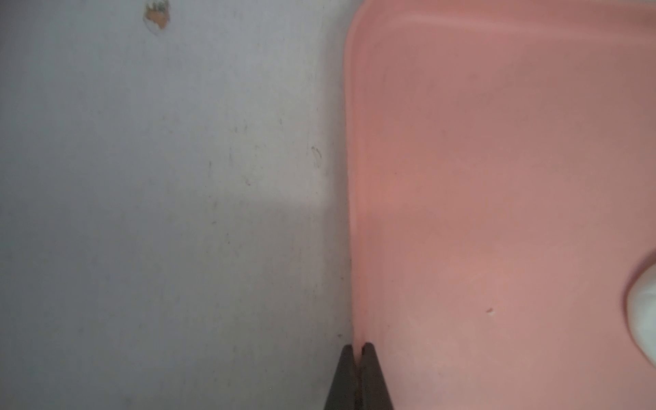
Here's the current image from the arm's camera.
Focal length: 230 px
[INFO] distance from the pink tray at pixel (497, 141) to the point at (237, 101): 12.1 cm.
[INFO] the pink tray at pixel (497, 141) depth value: 11.1 cm.
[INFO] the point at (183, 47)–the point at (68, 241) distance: 8.4 cm.
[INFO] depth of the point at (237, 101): 9.7 cm.
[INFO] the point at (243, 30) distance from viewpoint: 9.8 cm.
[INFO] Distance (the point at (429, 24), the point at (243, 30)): 8.6 cm.
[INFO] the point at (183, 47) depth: 9.5 cm.
